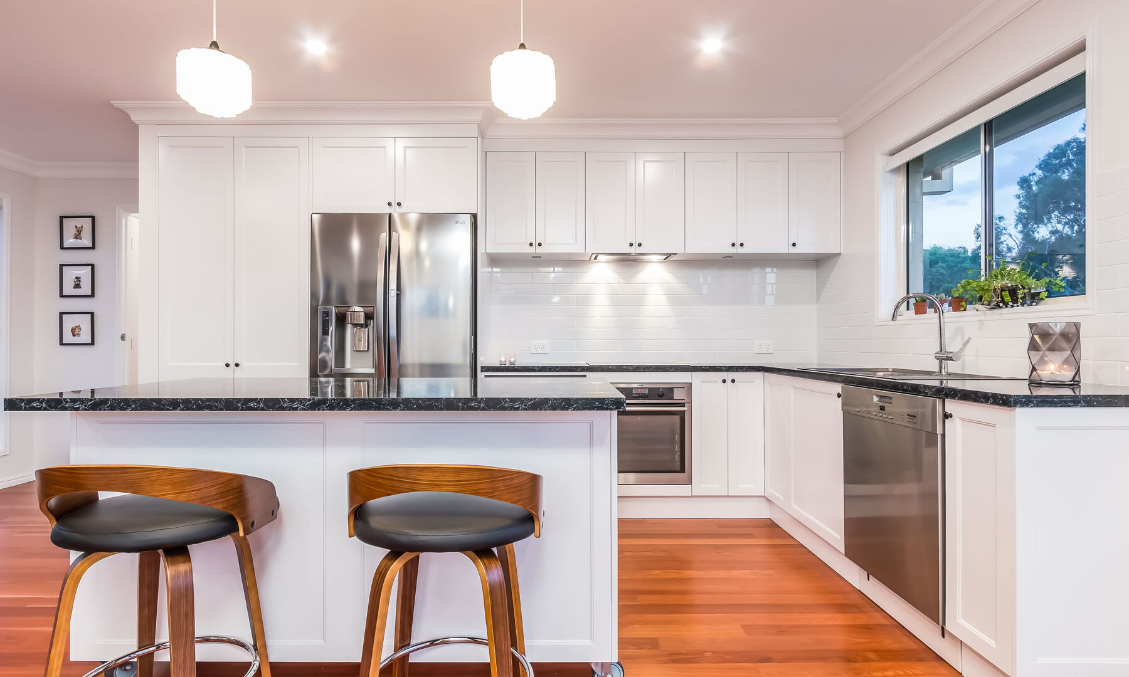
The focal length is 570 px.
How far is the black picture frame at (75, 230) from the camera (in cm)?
462.1
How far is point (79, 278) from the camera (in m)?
4.63
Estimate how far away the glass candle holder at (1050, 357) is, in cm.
198.9
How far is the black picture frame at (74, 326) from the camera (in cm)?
462.5
